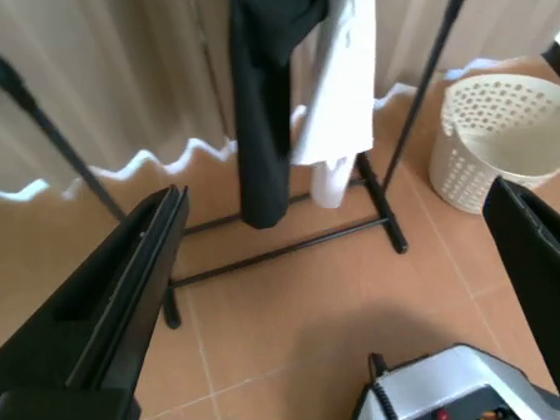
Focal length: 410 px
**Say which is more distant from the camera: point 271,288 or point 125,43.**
Point 271,288 sits farther back.

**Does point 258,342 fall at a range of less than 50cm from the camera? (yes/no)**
no

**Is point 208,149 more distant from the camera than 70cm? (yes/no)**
yes

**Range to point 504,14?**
Roughly 127cm.

